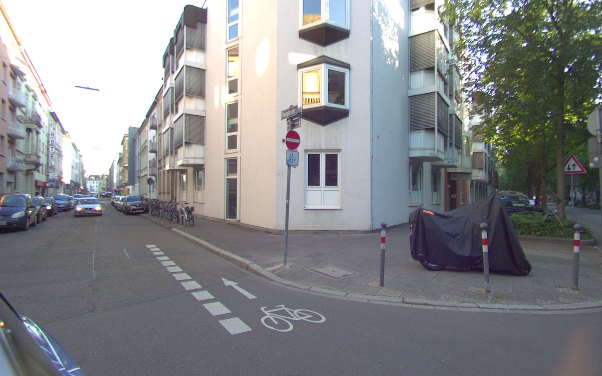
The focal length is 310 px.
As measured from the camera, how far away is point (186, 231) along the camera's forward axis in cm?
1322

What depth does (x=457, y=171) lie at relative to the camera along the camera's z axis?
2421 centimetres

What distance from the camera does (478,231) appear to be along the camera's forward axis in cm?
596

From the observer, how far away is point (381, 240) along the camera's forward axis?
959cm

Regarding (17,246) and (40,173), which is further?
(40,173)

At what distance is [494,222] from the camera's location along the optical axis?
5.83 metres

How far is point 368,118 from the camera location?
11291 mm

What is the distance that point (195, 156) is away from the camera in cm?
1907

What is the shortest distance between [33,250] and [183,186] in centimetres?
1659

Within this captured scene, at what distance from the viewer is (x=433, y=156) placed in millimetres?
15118

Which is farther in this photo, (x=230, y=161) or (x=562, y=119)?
(x=230, y=161)

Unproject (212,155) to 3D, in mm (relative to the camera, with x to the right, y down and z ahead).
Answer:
(-4771, -1762, 17854)

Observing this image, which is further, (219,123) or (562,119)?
(219,123)

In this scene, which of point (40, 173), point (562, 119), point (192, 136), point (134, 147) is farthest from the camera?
point (134, 147)

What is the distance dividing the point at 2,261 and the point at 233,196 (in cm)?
1239

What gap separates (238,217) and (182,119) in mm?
7353

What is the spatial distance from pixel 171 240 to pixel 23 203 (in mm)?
8242

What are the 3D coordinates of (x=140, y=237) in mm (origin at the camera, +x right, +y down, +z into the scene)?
(-5976, 1882, 11995)

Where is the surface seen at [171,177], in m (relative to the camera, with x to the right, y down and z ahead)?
(-11.22, -0.84, 28.12)

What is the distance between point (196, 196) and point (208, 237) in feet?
33.8

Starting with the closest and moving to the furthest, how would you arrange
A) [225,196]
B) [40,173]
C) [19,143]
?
[225,196], [19,143], [40,173]

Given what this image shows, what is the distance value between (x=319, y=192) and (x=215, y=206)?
7.79 m

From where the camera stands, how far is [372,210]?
1133 cm
